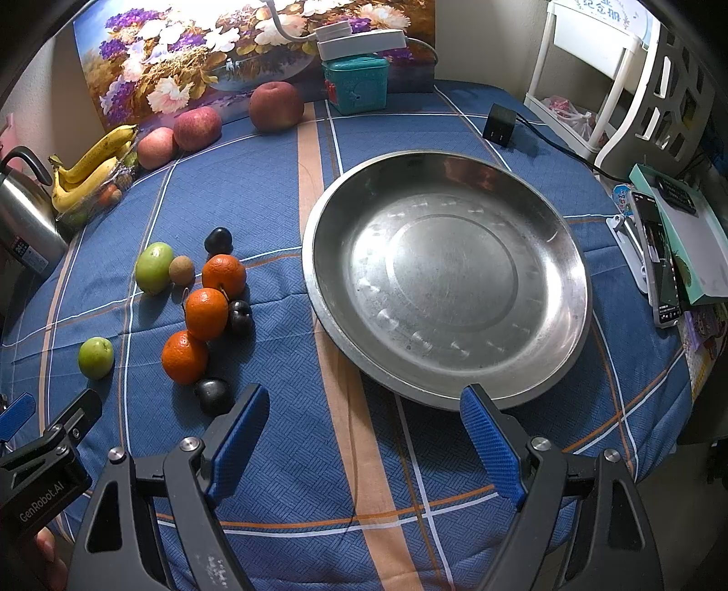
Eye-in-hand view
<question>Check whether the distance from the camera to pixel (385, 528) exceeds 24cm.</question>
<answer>no</answer>
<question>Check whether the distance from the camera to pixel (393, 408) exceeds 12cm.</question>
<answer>yes</answer>
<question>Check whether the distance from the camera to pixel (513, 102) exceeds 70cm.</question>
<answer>no</answer>
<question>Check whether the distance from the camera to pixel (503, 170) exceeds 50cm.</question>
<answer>no</answer>
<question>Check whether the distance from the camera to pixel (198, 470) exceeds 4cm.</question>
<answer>yes</answer>
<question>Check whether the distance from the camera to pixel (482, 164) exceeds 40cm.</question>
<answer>no</answer>
